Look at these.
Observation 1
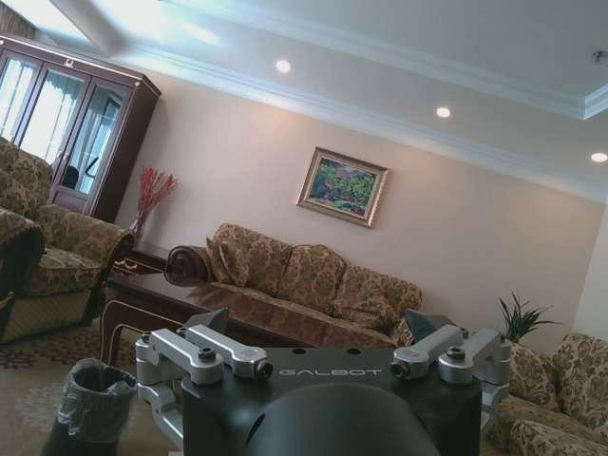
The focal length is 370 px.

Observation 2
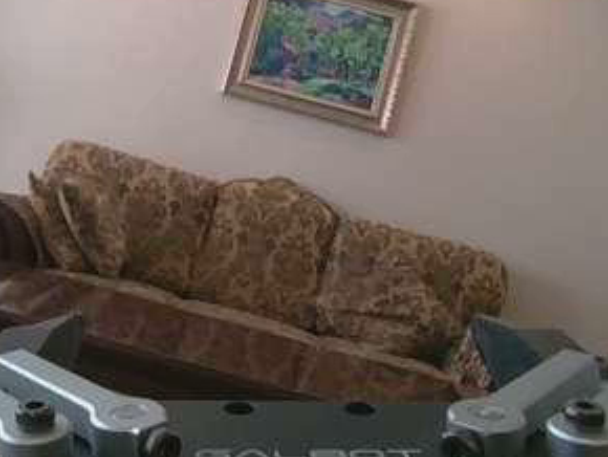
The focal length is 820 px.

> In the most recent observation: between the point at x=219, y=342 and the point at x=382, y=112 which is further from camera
The point at x=382, y=112.
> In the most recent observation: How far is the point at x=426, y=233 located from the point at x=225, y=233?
0.96 m.
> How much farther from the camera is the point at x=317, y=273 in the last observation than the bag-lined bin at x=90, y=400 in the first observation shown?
2.38 m.
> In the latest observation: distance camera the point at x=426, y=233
3.89 m.
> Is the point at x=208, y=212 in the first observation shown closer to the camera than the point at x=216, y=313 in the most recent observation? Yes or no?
No.
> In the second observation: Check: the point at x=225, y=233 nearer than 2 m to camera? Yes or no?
No.
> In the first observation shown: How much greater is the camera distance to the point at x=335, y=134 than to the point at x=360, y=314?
0.68 m.
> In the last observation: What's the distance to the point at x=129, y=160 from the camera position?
3.55 m.
